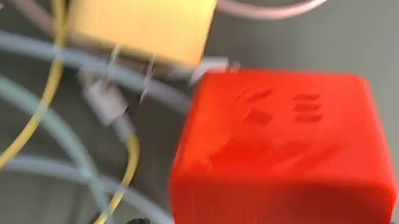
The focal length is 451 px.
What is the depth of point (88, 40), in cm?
13.4
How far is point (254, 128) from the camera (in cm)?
12.3
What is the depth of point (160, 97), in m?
0.17
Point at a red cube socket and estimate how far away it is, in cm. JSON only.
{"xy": [278, 199], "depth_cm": 11.1}
